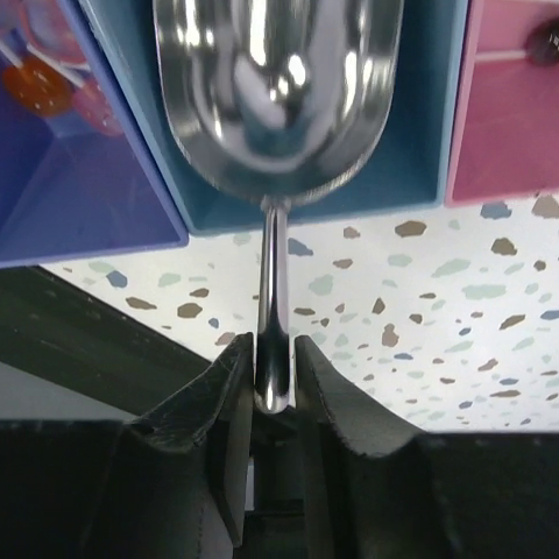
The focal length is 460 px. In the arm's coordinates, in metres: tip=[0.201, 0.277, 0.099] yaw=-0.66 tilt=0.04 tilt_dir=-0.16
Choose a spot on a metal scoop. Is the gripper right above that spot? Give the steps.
Metal scoop: at (276, 86)
Spot straight below the gripper: (267, 174)
Offset right in the image ≈ 0.002 m
Offset up in the image ≈ 0.076 m
Image right, in the arm's axes = (cos(yaw), sin(yaw)) = (cos(-0.66), sin(-0.66)) = (0.790, -0.613)
Image up, in the arm's axes = (-sin(yaw), cos(yaw)) = (0.613, 0.790)
Move = offset right · image right + offset up · image up = 0.002 · (0.790, -0.613) + 0.076 · (0.613, 0.790) = (0.048, 0.059) m
Target = tip + move = (0.201, 0.277) + (0.048, 0.059) = (0.249, 0.336) m
Distance to move = √(0.048² + 0.059²) = 0.076 m
Lined up (within 0.02 m)? 0.076 ≥ 0.02, so no
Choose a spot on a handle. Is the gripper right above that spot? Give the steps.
Handle: at (274, 346)
Spot straight below the gripper: (267, 174)
Offset right in the image ≈ 0.000 m
Offset up in the image ≈ 0.020 m (measured in the arm's xy plane; from this camera angle, the point appears below the landing spot)
Image right, in the arm's axes = (cos(yaw), sin(yaw)) = (cos(-0.66), sin(-0.66)) = (0.790, -0.613)
Image up, in the arm's axes = (-sin(yaw), cos(yaw)) = (0.613, 0.790)
Move = offset right · image right + offset up · image up = 0.000 · (0.790, -0.613) + 0.020 · (0.613, 0.790) = (0.012, 0.016) m
Target = tip + move = (0.201, 0.277) + (0.012, 0.016) = (0.213, 0.293) m
Distance to move = √(0.012² + 0.016²) = 0.02000 m
Lined up (within 0.02 m)? 0.02000 ≥ 0.02, so no
